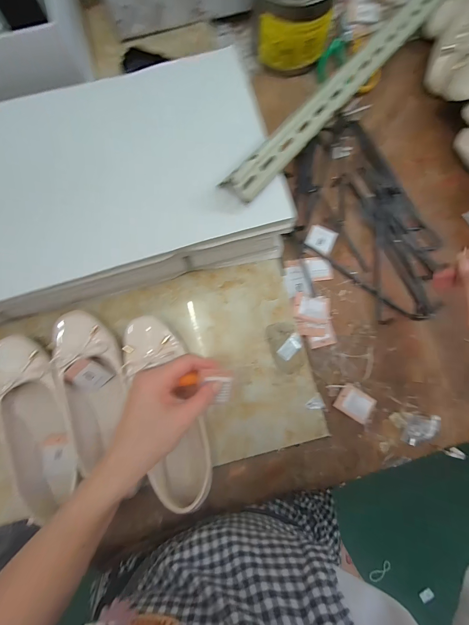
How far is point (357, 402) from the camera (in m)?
0.42
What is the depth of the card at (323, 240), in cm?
46.6
